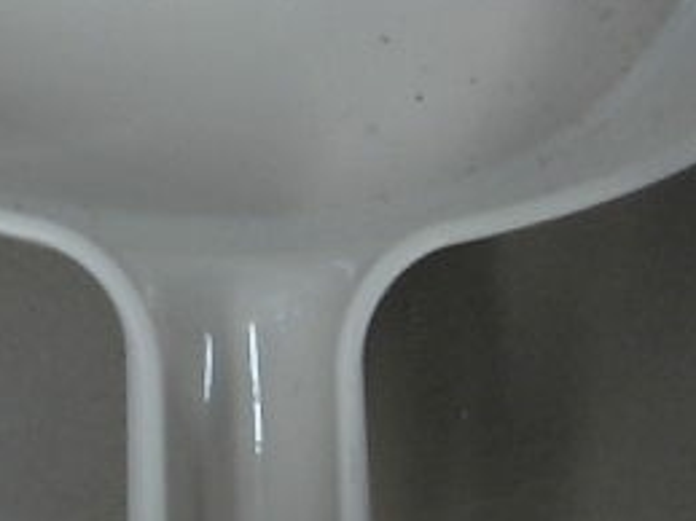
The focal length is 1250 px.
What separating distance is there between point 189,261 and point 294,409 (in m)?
0.025

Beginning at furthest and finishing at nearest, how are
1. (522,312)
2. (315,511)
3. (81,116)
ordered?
(522,312), (81,116), (315,511)

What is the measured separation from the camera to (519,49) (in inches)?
9.22

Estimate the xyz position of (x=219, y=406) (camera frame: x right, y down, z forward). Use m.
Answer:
(-0.017, 0.019, 0.163)

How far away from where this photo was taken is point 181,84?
22.6cm

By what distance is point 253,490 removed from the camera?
15.9 cm

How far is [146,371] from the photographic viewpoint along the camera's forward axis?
0.520 ft

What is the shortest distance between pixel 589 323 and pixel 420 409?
0.037 meters

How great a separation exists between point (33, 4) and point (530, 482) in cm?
13.3

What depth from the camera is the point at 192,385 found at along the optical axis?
163 millimetres

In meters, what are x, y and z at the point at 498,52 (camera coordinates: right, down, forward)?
(0.026, -0.037, 0.234)

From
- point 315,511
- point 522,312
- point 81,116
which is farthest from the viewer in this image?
point 522,312

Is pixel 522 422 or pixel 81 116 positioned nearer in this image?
pixel 81 116

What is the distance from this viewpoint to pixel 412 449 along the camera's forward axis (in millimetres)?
250

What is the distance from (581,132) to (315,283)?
80 millimetres

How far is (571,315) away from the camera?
0.254 metres

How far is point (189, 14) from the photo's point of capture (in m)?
0.228

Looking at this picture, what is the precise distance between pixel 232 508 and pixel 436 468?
98 mm

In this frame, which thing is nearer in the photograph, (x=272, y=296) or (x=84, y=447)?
(x=272, y=296)

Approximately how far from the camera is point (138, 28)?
22.7cm

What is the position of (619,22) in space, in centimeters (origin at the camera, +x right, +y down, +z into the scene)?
(4.8, -4.2, 23.7)

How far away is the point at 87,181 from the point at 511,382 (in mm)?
93

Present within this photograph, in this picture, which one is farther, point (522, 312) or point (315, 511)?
point (522, 312)
